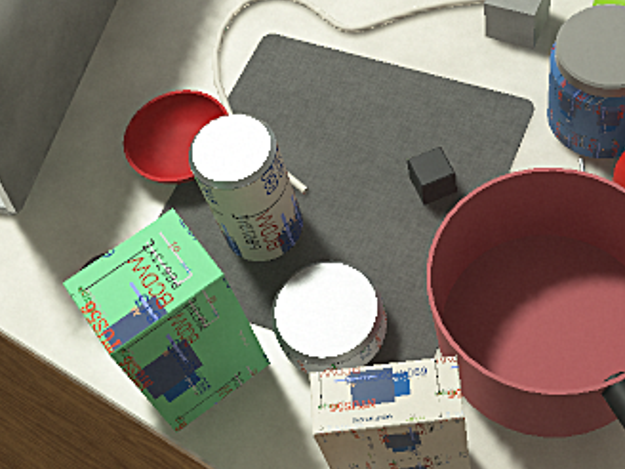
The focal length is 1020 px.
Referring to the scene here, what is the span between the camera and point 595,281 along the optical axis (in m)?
0.778

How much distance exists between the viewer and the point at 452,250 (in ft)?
2.485

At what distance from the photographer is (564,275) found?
784 millimetres

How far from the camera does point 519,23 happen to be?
0.878 meters

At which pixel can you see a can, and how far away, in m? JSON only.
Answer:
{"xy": [328, 317], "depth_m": 0.766}

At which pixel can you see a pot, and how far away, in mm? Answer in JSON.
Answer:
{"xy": [578, 321], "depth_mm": 765}

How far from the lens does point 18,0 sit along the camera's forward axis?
2.609 ft
